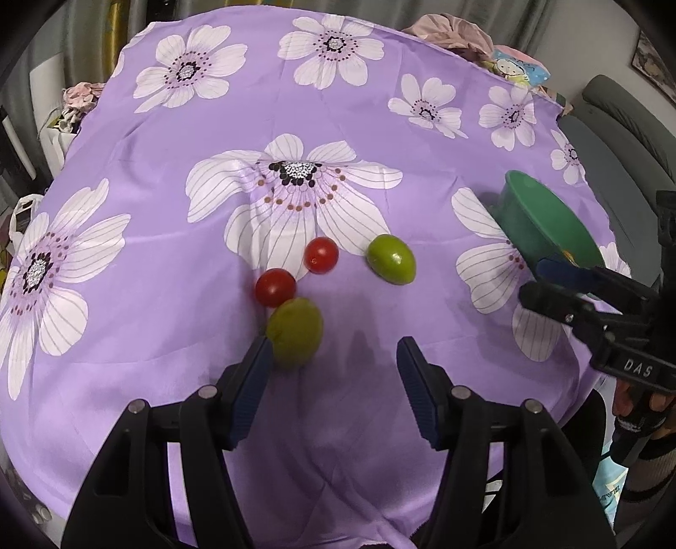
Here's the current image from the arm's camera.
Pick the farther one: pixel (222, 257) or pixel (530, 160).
pixel (530, 160)

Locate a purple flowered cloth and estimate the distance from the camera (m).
(168, 139), 0.270 m

